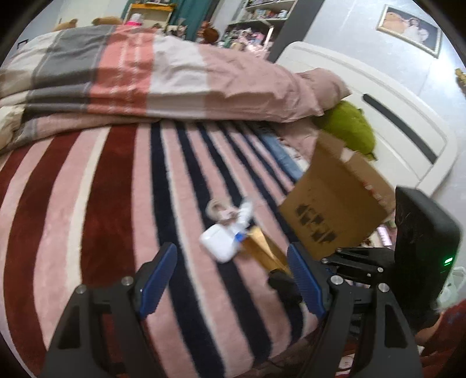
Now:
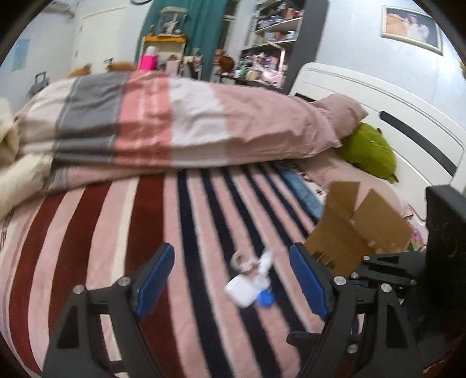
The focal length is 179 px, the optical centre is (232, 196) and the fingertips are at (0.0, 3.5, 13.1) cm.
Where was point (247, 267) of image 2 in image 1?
[226, 216]
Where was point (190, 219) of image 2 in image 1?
[162, 165]
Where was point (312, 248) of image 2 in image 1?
[296, 202]
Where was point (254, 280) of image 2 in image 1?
[233, 230]
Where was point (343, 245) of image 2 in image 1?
[333, 194]
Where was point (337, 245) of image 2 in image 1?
[326, 196]
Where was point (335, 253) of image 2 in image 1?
[323, 206]
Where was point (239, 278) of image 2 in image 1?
[216, 228]
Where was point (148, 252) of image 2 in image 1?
[113, 198]
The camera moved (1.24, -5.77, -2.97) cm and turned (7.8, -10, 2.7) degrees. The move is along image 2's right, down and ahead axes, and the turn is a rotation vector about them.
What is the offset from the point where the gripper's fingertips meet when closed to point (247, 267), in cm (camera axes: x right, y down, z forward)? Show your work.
Match in image 1: (226, 216)
Lens distortion: too large to triangulate
Estimated depth ≈ 29.5 cm
Right of the camera ≈ 2.7 cm
Down from the camera ≈ 12.3 cm
From the fingertips = (right, down, depth) - fingertips = (2.7, 12.3, 29.5) - (0.0, 3.5, 13.1) = (2.7, 8.8, 16.4) cm
Between the fingers? no
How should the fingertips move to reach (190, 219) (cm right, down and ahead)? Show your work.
Match in image 1: (162, 165)
Lens distortion: too large to triangulate
Estimated depth ≈ 36.8 cm
Right of the camera ≈ -8.8 cm
Down from the camera ≈ 4.8 cm
From the fingertips = (right, down, depth) - fingertips = (-8.8, 4.8, 36.8) - (0.0, 3.5, 13.1) = (-8.8, 1.3, 23.7) cm
Between the fingers? no
